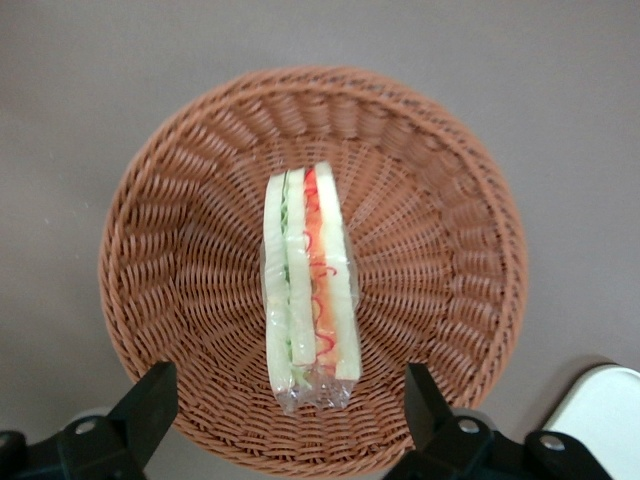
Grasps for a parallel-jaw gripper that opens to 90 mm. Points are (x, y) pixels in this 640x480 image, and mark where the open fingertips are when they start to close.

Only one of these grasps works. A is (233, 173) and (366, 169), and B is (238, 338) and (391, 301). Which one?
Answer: B

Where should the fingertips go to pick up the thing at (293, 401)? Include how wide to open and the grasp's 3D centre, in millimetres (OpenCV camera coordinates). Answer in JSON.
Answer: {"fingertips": [[234, 326], [388, 293]], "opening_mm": 90, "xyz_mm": [-7, 37, 220]}

